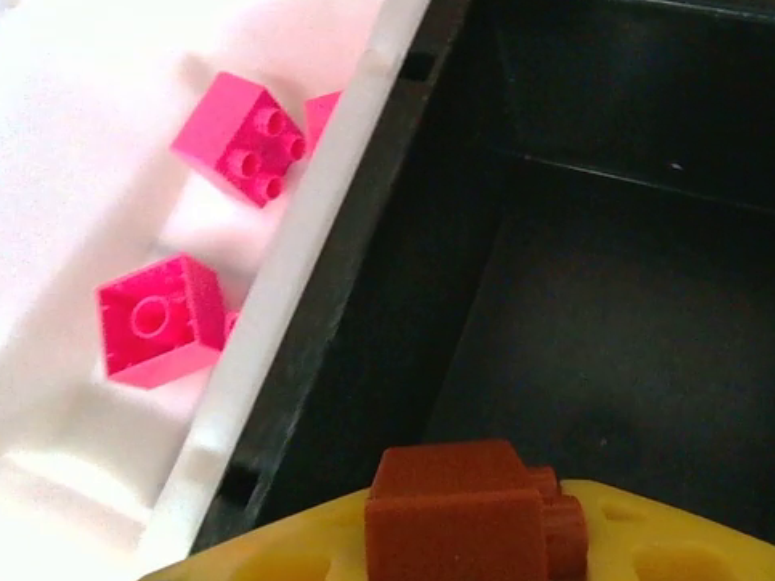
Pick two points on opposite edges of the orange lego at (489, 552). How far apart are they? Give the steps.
Real size ≈ 2.4 cm
Endpoints: (367, 556), (586, 549)
Size in pixels = √((586 − 367)² + (556 − 549)²) = 219 px
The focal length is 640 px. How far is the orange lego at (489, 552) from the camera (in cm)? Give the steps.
Depth = focal length × real size ÷ size in pixels = 640 × 2.4 ÷ 219 = 7.0 cm
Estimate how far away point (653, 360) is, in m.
0.178
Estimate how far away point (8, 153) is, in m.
0.174
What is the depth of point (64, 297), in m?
0.202
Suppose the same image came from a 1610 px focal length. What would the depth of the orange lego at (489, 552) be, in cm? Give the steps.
Depth = focal length × real size ÷ size in pixels = 1610 × 2.4 ÷ 219 = 17.6 cm
